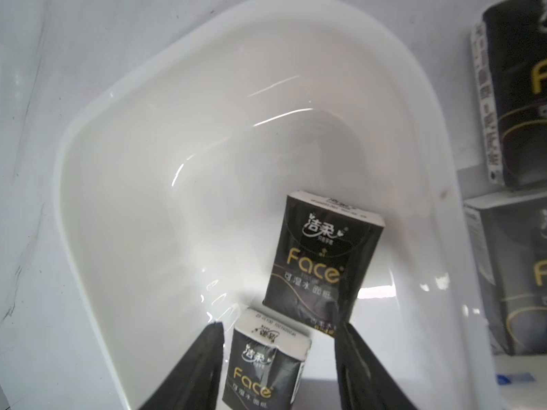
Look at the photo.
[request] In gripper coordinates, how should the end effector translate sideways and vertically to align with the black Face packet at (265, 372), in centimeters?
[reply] left: 0.9 centimeters / down: 5.6 centimeters
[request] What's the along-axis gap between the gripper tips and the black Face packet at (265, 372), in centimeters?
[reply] 1.8 centimeters
